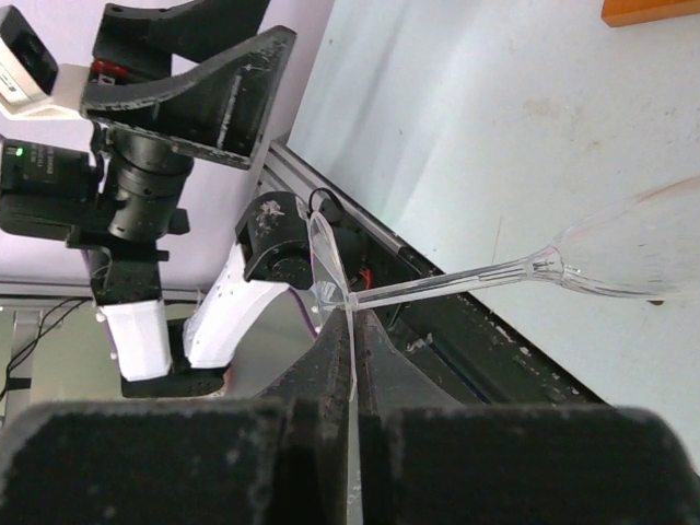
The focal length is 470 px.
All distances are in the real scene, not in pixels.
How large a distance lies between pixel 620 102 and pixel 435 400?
342 mm

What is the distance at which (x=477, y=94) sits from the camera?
438 mm

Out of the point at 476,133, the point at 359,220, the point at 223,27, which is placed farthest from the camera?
the point at 359,220

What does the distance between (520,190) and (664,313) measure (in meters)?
0.145

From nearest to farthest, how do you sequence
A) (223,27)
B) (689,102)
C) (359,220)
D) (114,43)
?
1. (689,102)
2. (114,43)
3. (223,27)
4. (359,220)

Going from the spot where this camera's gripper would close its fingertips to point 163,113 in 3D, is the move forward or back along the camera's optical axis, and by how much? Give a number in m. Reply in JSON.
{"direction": "forward", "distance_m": 0.121}

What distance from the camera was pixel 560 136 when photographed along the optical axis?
367 millimetres

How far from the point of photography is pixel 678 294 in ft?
0.962

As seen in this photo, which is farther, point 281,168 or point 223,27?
point 281,168

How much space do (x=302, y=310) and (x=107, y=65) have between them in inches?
14.80

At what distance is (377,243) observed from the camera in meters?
0.519

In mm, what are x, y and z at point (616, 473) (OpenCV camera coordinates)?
(17, 14, 30)

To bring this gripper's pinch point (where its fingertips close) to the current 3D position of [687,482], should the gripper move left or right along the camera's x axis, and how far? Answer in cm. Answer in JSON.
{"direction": "right", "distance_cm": 2.1}

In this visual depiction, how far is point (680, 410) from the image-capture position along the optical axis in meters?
0.286

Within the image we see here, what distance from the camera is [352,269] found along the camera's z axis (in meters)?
0.520

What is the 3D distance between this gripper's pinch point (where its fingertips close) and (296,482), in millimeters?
106

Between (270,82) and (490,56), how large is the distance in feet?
0.808

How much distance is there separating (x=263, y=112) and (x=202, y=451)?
277 millimetres

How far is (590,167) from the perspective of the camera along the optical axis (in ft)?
1.132

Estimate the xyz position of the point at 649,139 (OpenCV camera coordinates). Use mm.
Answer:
(203, -84, 315)

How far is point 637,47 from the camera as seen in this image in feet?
1.067

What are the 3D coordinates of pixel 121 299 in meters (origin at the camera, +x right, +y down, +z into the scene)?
(-0.200, 0.032, 0.413)

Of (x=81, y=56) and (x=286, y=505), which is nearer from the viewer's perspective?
(x=286, y=505)

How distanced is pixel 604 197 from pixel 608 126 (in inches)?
2.05

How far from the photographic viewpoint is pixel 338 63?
631 mm

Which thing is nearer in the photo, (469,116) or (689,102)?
(689,102)

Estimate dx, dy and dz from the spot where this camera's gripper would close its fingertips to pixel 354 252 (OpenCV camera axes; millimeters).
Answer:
(5, -30, 372)
